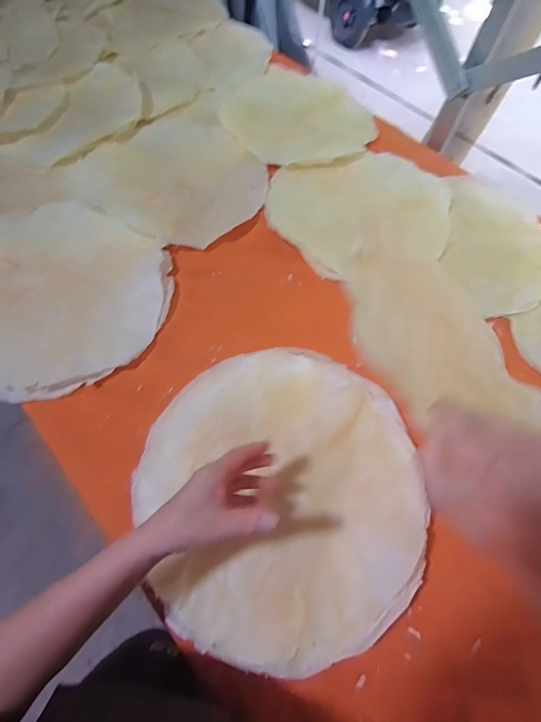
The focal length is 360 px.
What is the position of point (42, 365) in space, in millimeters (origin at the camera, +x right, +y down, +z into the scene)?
(-345, 7, 549)

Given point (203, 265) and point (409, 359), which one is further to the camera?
point (203, 265)

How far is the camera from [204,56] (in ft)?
3.18

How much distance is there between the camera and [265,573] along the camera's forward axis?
1.451 ft

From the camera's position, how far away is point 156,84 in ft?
2.85

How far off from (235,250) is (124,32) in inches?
33.69

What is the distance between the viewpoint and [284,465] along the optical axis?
1.659ft

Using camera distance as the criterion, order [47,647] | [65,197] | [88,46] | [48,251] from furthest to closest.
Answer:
[88,46] → [65,197] → [48,251] → [47,647]

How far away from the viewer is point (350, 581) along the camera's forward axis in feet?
1.42

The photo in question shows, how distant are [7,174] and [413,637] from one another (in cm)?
105.6

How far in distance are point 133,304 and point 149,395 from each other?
15.6 centimetres

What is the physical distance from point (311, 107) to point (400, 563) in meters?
0.95

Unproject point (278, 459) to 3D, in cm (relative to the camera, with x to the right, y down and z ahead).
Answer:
(1.1, 13.7, 50.8)

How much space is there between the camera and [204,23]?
1048 millimetres

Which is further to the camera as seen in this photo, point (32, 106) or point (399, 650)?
point (32, 106)

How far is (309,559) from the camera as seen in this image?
1.476 feet

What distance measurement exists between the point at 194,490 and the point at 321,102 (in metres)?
0.94

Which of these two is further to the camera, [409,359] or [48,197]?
[48,197]

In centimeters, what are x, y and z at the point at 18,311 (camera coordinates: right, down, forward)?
(-41.3, -8.1, 59.7)

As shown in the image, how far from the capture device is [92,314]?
0.58 m

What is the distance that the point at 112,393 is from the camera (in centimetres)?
55.1

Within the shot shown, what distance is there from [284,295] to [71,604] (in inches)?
20.20

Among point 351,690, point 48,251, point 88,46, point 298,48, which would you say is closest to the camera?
point 351,690
